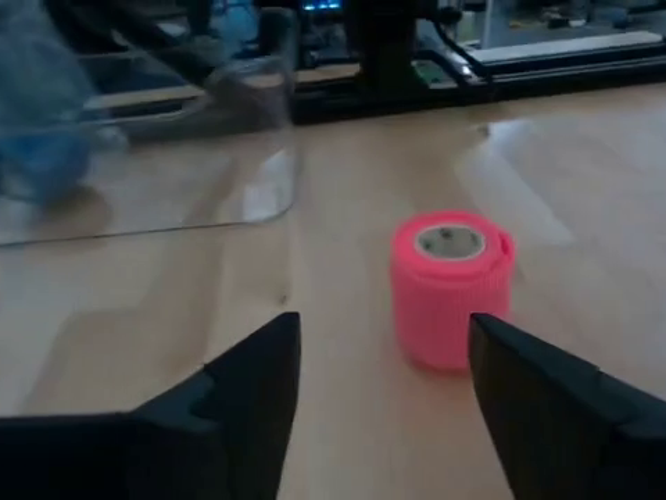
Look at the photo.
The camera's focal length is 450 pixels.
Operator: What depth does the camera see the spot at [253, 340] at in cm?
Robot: 8.7
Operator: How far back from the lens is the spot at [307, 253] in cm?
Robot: 28.9
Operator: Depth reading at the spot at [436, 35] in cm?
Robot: 46.5
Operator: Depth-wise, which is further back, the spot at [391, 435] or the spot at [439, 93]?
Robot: spot at [439, 93]
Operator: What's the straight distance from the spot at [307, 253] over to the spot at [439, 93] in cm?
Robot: 24.9
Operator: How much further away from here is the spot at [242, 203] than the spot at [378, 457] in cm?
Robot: 16.1
